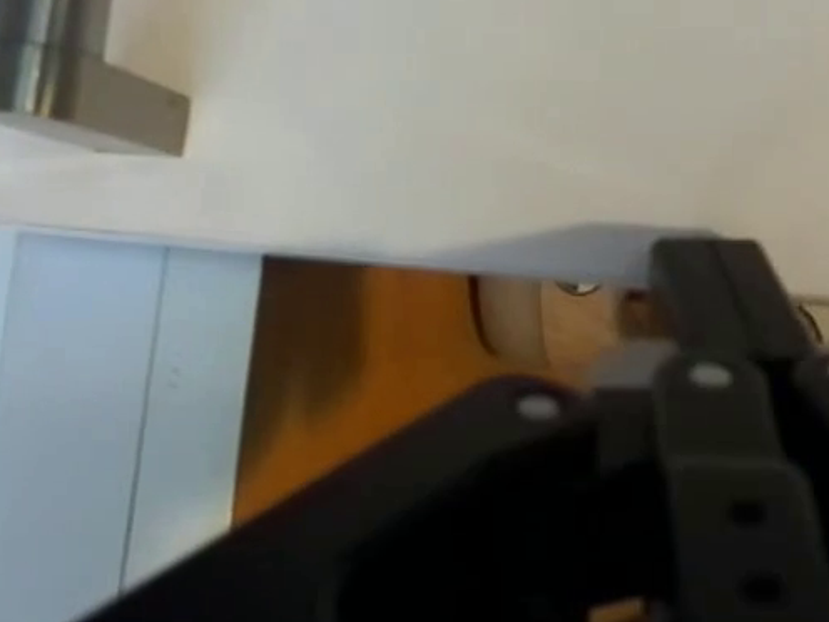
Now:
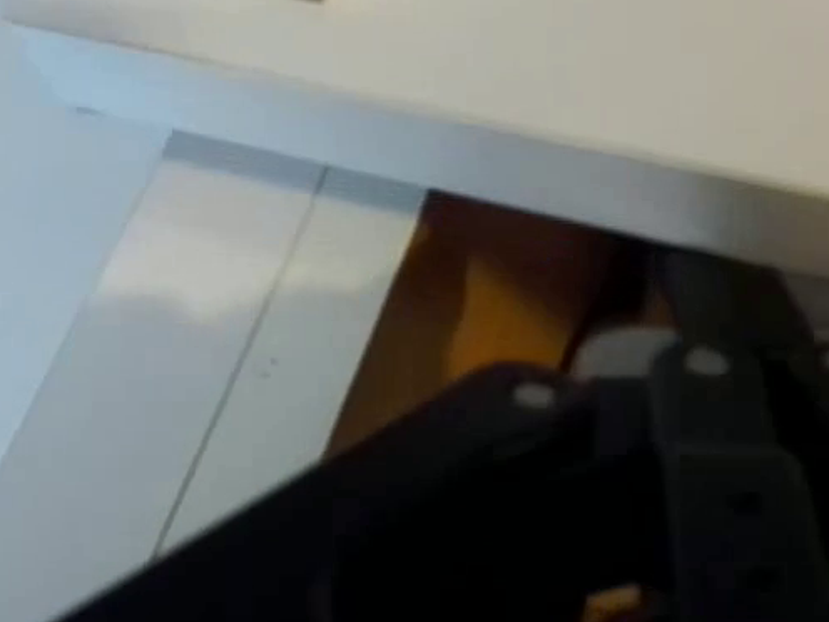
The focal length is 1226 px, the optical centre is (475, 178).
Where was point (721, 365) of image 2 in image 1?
on the gripper
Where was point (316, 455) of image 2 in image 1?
[235, 441]
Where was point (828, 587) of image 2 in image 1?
on the gripper
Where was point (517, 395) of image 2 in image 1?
on the gripper
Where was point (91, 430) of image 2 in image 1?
[44, 458]
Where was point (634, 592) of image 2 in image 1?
on the gripper
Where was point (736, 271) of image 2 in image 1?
on the gripper
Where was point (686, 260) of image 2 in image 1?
on the gripper
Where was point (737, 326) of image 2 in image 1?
on the gripper
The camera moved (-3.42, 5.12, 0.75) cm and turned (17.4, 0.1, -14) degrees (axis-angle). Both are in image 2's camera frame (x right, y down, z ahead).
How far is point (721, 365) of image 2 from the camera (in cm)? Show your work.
Same point in image 1: it moves with the camera, so can't triangulate
Depth by eye ≈ 12.7 cm
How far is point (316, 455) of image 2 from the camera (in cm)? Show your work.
Same point in image 1: (235, 441)
Lens distortion: small
Corrected for the turn = (235, 441) rotated by (-17.4, -0.1, 14) degrees = (93, 789)
Parallax in y = 789 - 455 = 334 px
Pixels from centre = 789 - 178 = 611 px
Depth = (focal length · move down - pixels from centre · move ahead) / parallax = (1226 · 5.12 - 611 · 0.75) / 334 = (6277.12 - 458.25) / 334 = 5818.87 / 334 = 17.4 cm
